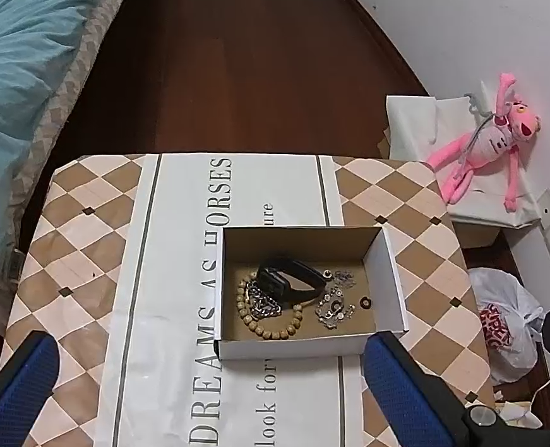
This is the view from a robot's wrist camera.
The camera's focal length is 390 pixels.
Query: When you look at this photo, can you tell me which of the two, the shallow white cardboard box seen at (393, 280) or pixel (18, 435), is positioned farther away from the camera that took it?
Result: Between the shallow white cardboard box seen at (393, 280) and pixel (18, 435), the one lying at greater depth is the shallow white cardboard box seen at (393, 280).
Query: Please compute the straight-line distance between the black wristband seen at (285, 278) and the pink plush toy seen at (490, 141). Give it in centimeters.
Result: The vector from the black wristband seen at (285, 278) to the pink plush toy seen at (490, 141) has a length of 76.4 centimeters.
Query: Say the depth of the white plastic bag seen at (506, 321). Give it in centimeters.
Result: The estimated depth of the white plastic bag seen at (506, 321) from the camera is 71.5 centimeters.
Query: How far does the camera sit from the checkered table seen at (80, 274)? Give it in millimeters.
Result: From the lens, the checkered table seen at (80, 274) is about 414 millimeters away.
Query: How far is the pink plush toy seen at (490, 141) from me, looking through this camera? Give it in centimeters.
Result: From the lens, the pink plush toy seen at (490, 141) is about 86.6 centimeters away.
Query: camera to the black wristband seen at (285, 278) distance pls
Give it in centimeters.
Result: The black wristband seen at (285, 278) sits 40.0 centimeters from the camera.
